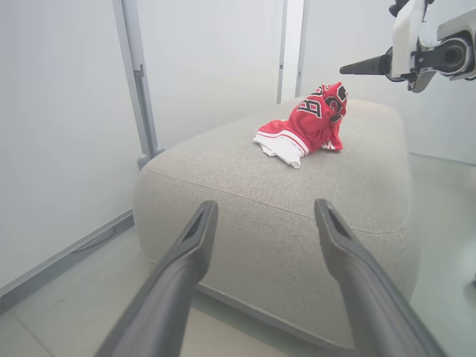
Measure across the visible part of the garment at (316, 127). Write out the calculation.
Actual size ≈ 16.4 cm
Opposite edges: (276, 155), (345, 107)
Size in the image = √((345 - 276)² + (155 - 107)²) = 84 px
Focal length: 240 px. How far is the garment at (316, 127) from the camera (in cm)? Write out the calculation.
Distance = focal length × actual size / size in the image = 240 × 16.4 / 84 = 46.9 cm
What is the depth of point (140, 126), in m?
0.720
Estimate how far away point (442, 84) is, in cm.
106.0
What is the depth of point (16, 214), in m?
0.478
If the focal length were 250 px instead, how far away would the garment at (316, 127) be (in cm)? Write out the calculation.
Distance = focal length × actual size / size in the image = 250 × 16.4 / 84 = 48.8 cm
